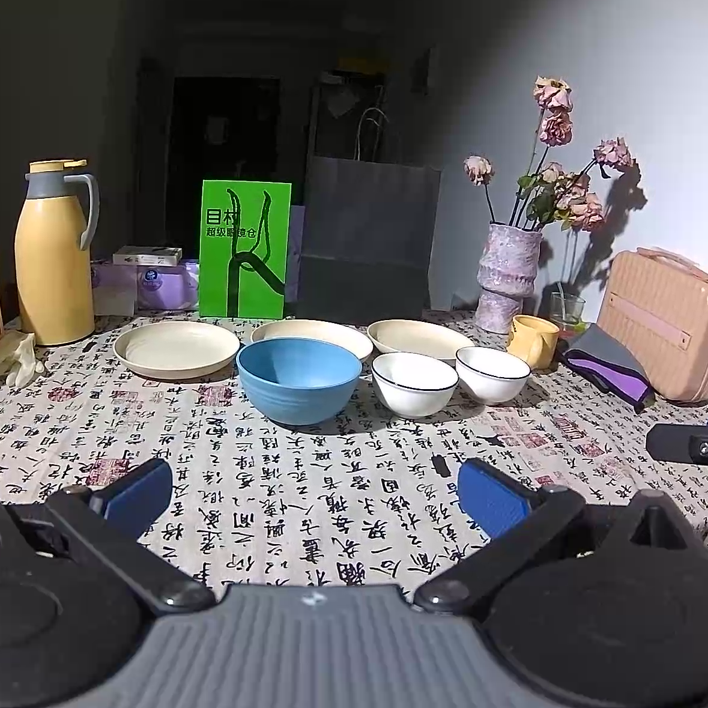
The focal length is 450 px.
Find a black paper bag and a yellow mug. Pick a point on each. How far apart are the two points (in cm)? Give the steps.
Black paper bag: at (370, 216), depth: about 85.6 cm
Yellow mug: at (533, 338), depth: about 75.7 cm
Offset in the image plane: about 38.0 cm
Depth offset = 85.6 - 75.7 = 9.9 cm
Straight-line distance = sqrt(offset in the image plane^2 + depth offset^2) = sqrt(38.0^2 + 9.9^2) = 39.3 cm
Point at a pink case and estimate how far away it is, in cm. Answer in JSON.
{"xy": [663, 308], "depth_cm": 68.3}
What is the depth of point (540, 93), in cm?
65.7
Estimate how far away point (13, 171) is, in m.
2.435
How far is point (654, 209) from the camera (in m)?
0.826
